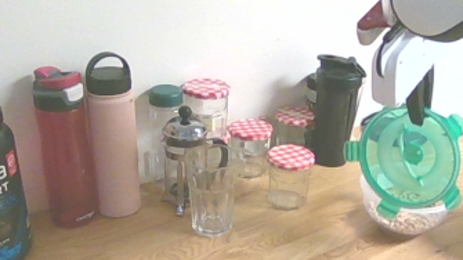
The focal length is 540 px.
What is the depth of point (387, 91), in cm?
65.6
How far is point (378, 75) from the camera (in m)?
0.650
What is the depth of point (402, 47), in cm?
63.2
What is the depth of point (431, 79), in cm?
74.8
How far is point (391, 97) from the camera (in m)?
0.657
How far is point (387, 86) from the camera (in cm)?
65.0
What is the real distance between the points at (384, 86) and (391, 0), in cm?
14.9
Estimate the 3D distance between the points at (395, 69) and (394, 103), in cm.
4.7
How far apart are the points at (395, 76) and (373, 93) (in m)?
0.042
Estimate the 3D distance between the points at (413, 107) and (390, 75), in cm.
15.0
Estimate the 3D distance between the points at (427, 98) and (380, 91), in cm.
12.7
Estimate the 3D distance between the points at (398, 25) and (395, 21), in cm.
1.8
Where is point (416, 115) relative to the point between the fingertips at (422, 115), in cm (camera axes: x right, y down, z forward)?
-1.0, 0.0, -0.7
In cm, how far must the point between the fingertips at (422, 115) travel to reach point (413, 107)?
2.8
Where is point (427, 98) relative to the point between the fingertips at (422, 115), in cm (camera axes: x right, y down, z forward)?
-0.1, -2.1, -3.4
